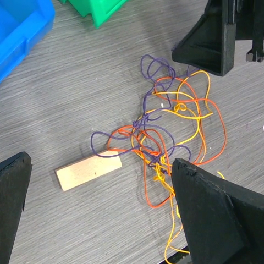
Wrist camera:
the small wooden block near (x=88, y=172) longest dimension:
73 mm
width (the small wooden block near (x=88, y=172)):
26 mm
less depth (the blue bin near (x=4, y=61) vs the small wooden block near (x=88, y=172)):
the blue bin
